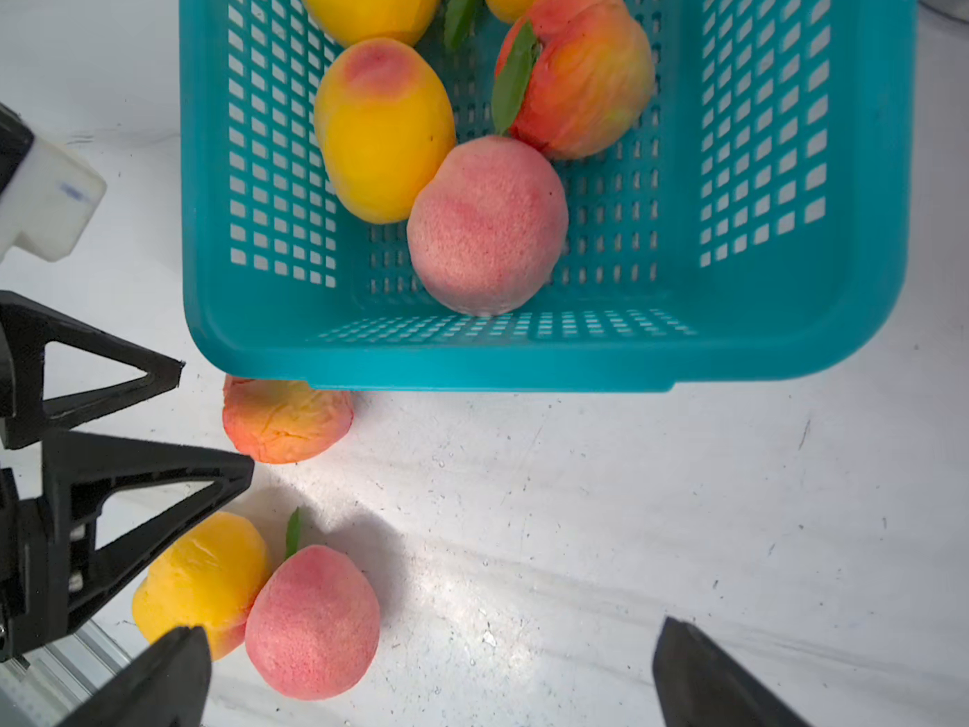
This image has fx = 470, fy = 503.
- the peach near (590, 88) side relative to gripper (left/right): Right.
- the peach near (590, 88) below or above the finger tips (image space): Above.
